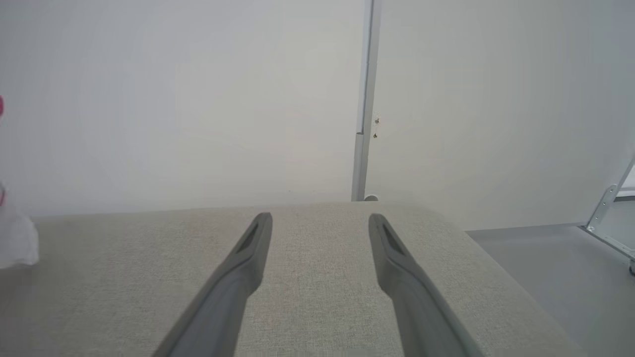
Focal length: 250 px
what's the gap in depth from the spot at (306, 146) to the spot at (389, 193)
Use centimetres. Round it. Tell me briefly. Something like 14 centimetres.
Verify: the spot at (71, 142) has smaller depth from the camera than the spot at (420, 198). yes
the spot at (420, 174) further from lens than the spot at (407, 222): yes
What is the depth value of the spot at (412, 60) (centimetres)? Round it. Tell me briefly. 57 centimetres or so.
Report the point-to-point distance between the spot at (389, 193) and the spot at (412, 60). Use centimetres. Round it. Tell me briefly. About 36 centimetres.
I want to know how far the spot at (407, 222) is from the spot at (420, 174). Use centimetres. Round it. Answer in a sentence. I'd say 34 centimetres.
